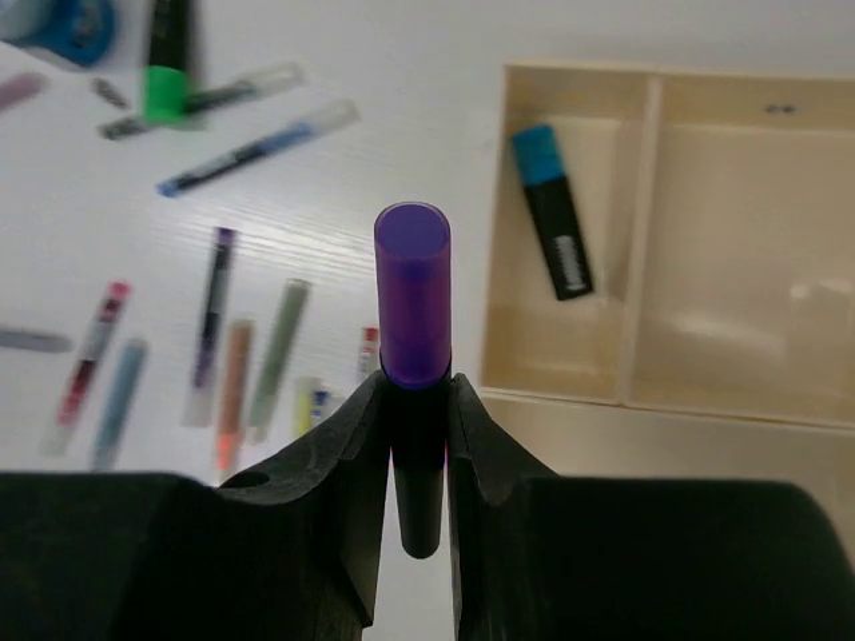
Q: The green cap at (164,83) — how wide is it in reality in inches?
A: Roughly 0.9 in.
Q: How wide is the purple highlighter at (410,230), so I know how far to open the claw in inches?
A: Roughly 0.6 in.
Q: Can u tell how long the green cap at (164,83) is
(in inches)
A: Roughly 1.4 in.
